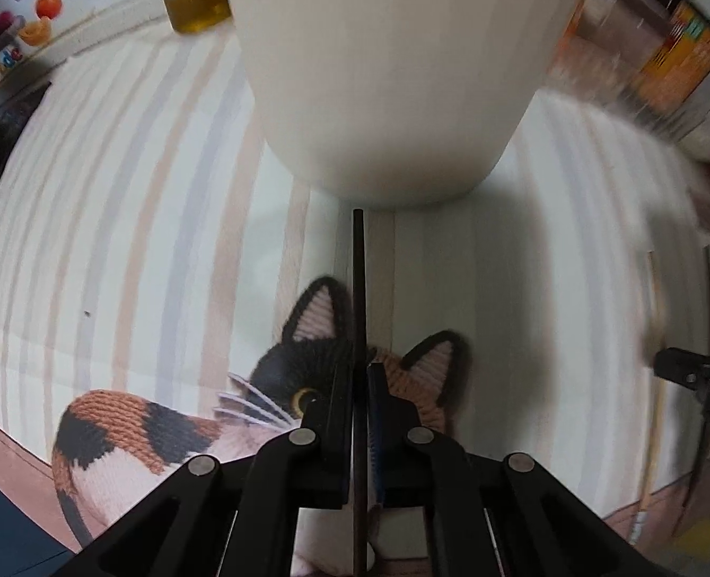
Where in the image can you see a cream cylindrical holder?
[386,60]

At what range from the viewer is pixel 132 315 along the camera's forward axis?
6.38 inches

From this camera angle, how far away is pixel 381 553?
12.7 centimetres

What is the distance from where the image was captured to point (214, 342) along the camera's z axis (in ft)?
0.520

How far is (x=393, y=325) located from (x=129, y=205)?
0.193m

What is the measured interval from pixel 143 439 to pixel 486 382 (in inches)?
6.72

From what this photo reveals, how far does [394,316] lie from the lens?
16.2 centimetres

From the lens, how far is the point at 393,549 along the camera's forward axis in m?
0.128

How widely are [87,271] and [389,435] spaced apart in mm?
221

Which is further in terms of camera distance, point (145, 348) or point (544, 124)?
point (544, 124)

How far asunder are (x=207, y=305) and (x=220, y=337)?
0.063ft

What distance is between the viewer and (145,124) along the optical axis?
195mm

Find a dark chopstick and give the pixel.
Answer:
(358, 298)

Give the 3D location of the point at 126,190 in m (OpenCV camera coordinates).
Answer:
(-0.164, -0.070, 0.183)

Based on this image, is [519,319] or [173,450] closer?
[173,450]

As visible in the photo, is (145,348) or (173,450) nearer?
(173,450)

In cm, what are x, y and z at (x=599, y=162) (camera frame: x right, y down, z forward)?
(19.9, -10.2, 19.4)

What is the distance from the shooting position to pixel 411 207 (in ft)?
0.570

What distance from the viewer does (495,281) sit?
0.552 feet
